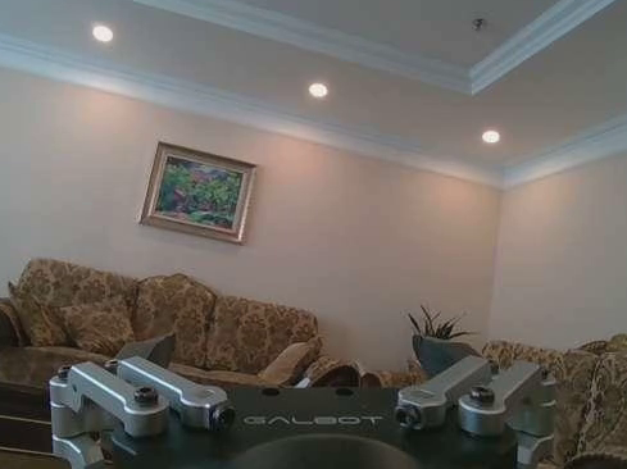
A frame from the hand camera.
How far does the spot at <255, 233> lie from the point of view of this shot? 13.3 ft
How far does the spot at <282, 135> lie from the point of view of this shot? 13.9 ft
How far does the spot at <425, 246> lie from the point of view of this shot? 14.6 ft
